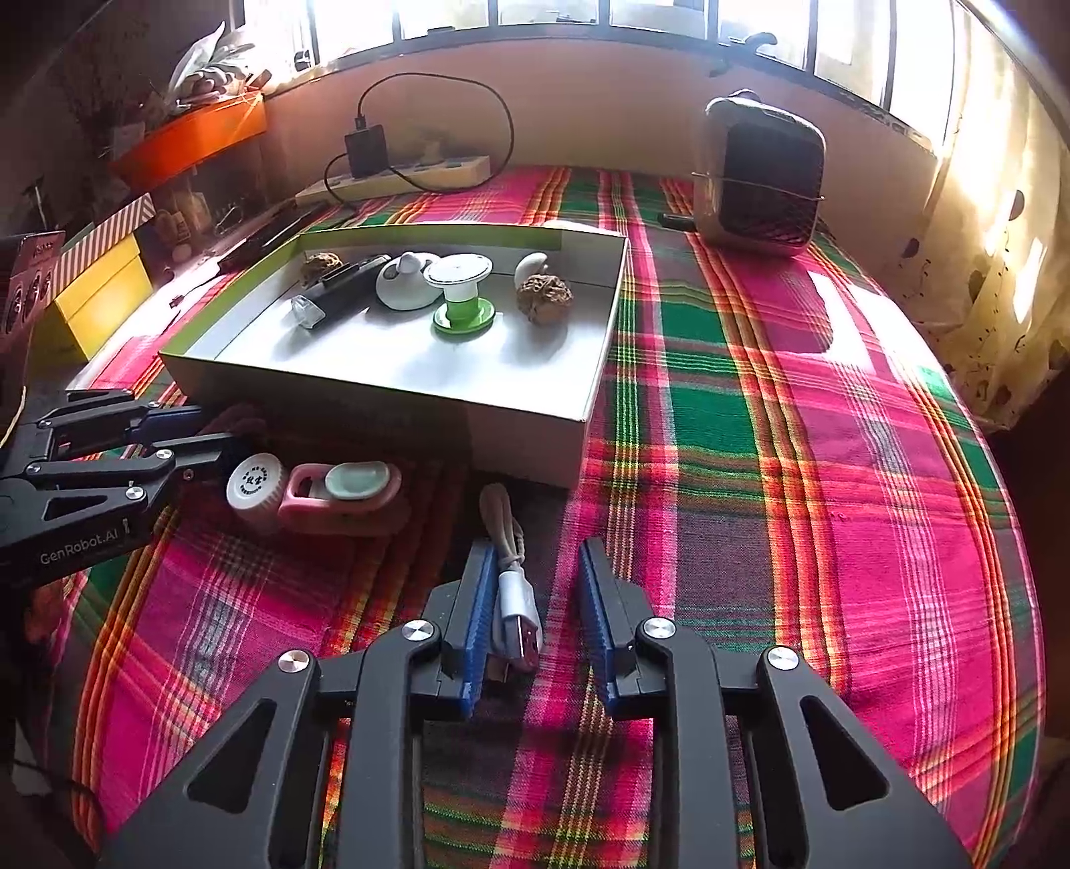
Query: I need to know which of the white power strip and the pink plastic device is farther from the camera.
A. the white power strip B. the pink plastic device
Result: A
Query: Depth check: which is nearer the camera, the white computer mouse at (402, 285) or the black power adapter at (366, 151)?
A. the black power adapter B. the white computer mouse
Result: B
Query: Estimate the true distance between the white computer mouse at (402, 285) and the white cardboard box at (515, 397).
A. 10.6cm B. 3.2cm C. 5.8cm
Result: A
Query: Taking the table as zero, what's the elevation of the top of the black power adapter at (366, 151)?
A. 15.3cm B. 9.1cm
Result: B
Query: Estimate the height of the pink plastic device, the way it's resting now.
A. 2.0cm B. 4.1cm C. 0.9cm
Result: A
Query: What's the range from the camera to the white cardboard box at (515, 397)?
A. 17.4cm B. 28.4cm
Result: A
